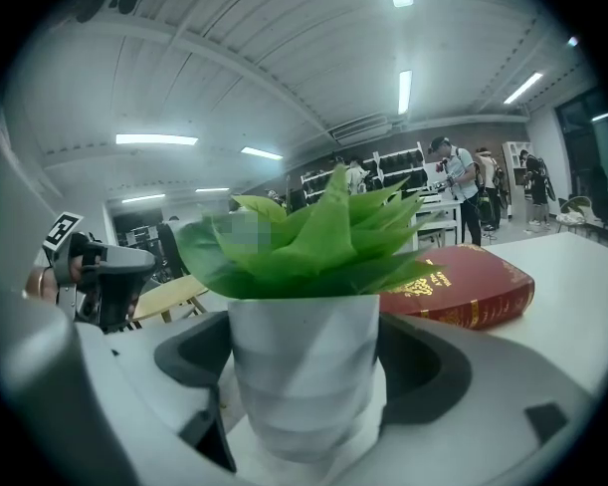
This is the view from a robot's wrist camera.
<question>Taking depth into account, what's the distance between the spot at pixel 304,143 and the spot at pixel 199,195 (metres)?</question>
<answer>4.048 metres</answer>
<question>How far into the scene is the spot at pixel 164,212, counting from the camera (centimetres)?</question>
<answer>398.4 centimetres</answer>
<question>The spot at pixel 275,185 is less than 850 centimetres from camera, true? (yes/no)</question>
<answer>Yes</answer>
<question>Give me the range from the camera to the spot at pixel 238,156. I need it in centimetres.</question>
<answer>338.9 centimetres</answer>
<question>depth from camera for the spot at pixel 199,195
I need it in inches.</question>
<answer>182.5 inches</answer>
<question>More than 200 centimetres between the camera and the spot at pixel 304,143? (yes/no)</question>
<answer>Yes</answer>
